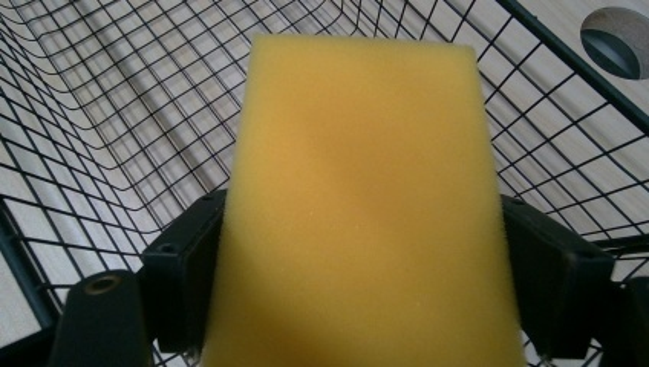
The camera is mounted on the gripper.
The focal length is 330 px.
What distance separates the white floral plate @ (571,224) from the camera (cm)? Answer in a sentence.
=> No white floral plate in view, so I can't say.
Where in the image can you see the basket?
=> (115,107)
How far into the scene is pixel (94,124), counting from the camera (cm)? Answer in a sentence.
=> By my estimate, pixel (94,124) is 17.1 cm from the camera.
